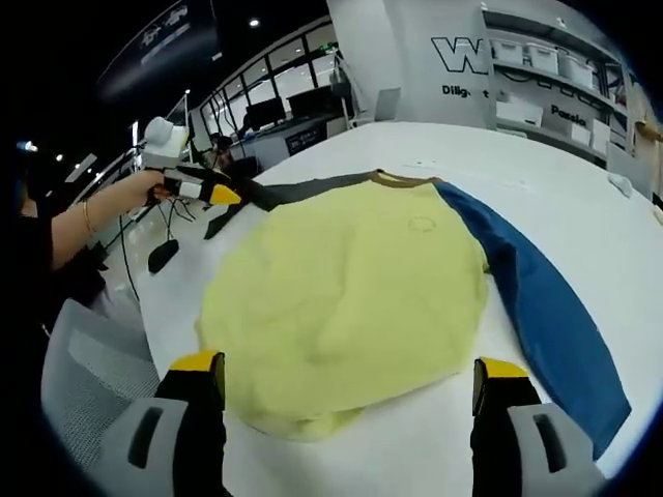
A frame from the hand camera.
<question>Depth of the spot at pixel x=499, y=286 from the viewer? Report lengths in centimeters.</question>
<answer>17.3 centimeters.</answer>
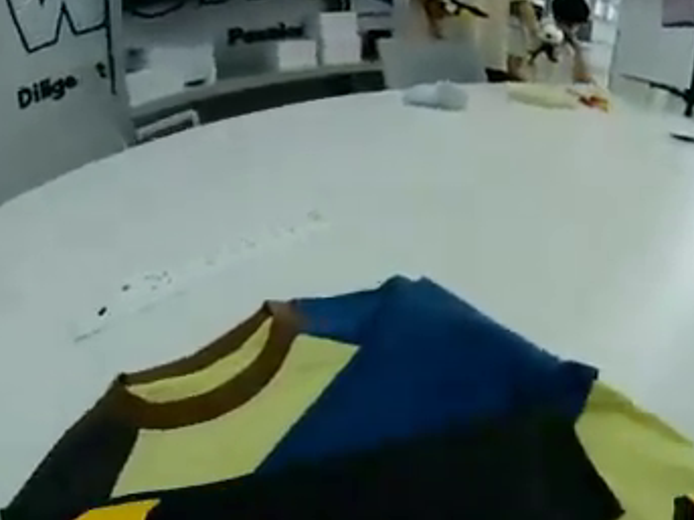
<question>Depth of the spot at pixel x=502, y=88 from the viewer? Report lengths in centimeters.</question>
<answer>119.3 centimeters.</answer>
